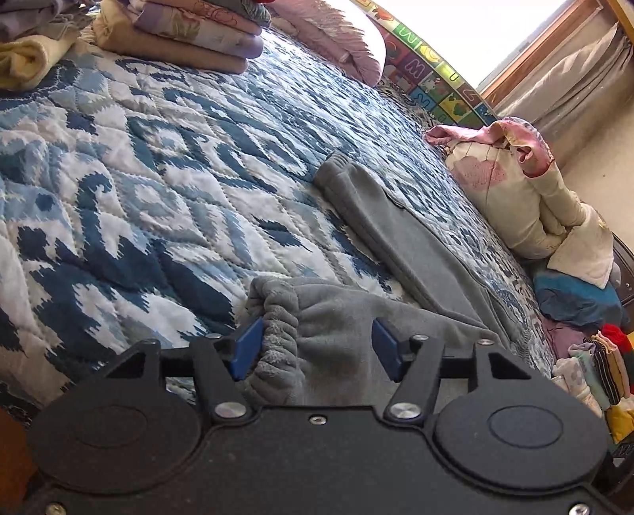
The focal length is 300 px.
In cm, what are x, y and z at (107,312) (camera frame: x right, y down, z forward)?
(-10.6, 2.9, 11.9)

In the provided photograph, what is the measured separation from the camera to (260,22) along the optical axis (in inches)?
13.12

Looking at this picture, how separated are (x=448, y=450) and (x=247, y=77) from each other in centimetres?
50.5

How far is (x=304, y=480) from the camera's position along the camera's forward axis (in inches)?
1.62

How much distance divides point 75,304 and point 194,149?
0.166m

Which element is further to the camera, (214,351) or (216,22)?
(216,22)

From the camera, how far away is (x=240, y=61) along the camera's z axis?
0.377 metres

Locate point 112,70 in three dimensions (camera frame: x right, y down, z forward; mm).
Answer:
(-222, -200, 213)

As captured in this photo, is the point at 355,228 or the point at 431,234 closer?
the point at 355,228

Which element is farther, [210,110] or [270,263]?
[210,110]

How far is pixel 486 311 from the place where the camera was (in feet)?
1.219

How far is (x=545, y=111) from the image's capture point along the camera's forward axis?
4.129 feet

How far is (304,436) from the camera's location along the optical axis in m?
0.053

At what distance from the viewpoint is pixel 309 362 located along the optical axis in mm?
155

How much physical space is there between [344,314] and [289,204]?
4.74 inches

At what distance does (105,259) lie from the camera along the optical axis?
132mm

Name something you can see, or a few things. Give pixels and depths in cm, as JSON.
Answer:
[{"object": "elastic waistband", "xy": [277, 337], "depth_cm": 14.5}, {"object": "blue-and-white quilted bed", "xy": [138, 178], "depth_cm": 17.5}]

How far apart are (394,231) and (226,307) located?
231 mm
